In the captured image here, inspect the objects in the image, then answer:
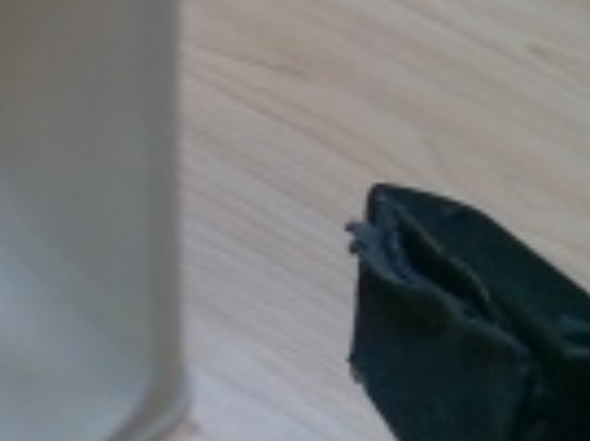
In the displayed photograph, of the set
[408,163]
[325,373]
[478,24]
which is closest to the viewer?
[325,373]

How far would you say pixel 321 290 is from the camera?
0.834ft

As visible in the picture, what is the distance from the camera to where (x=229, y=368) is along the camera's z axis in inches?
9.22

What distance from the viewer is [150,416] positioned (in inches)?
8.36

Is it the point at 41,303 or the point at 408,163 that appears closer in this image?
the point at 41,303

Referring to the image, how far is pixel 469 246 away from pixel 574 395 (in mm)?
20

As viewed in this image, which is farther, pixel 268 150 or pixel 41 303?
pixel 268 150

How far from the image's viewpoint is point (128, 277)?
0.19 metres

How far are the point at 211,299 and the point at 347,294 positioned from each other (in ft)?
0.11

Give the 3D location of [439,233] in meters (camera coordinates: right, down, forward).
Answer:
(0.013, 0.001, 0.094)

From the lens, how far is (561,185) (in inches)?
11.43

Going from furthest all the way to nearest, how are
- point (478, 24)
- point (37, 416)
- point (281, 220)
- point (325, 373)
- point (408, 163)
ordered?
point (478, 24) → point (408, 163) → point (281, 220) → point (325, 373) → point (37, 416)

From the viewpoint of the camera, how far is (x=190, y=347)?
0.24 meters

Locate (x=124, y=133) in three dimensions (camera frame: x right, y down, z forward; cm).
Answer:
(-2.9, -1.5, 16.1)

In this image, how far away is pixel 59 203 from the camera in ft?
0.62

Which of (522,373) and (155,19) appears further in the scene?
(155,19)

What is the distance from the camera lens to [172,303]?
0.20 meters

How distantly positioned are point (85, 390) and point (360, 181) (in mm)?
112

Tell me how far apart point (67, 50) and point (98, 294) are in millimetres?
61

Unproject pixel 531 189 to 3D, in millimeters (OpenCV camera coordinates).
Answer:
(63, -9, 288)

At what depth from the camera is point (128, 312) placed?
0.19 meters
